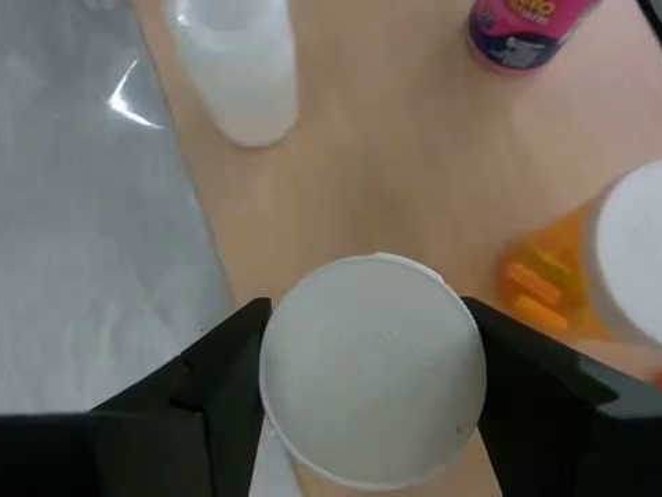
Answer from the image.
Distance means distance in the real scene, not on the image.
The vector from the point at [597, 127] to the point at [133, 195] has a length of 0.197 metres.
The camera sees the point at [462, 257] at a depth of 0.160 metres.
A straight line from the point at [108, 193] to the point at [643, 278] would be 0.206 metres long.
The z-distance from the camera to the point at [280, 66] is 0.124 metres.
The depth of the point at [108, 193] is 0.207 metres.
The camera sees the point at [133, 195] at a depth of 0.207 metres.
In camera coordinates, the point at [643, 278] has a depth of 0.098 metres.
